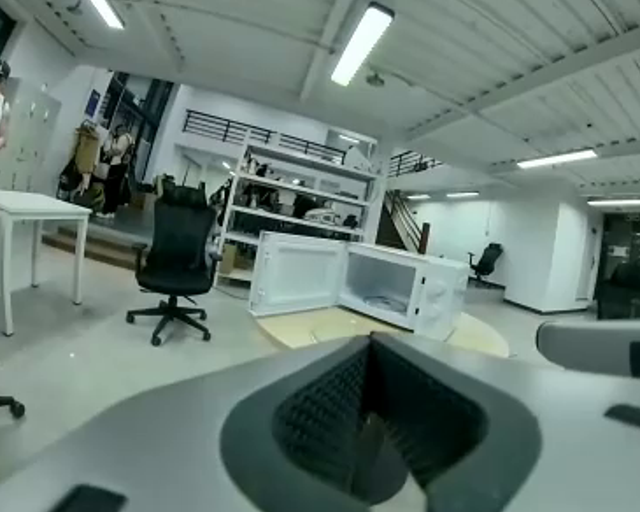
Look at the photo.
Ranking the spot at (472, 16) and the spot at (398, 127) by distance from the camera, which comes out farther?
The spot at (398, 127).
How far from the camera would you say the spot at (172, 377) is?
1.51 metres.
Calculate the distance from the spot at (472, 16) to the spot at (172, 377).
3.30 metres.
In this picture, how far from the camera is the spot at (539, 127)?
2.51 metres.
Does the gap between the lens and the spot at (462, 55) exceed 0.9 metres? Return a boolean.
True
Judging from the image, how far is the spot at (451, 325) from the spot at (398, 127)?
3.95 metres.
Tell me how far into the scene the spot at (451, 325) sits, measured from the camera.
0.81 metres.
